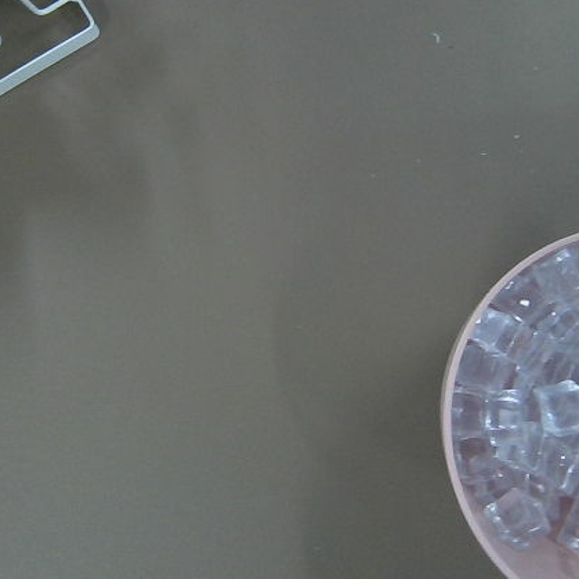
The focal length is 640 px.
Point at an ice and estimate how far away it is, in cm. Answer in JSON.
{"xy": [518, 520], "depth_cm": 34.2}
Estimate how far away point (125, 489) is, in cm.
39.4
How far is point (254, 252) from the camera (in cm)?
41.3
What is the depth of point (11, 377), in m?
0.400
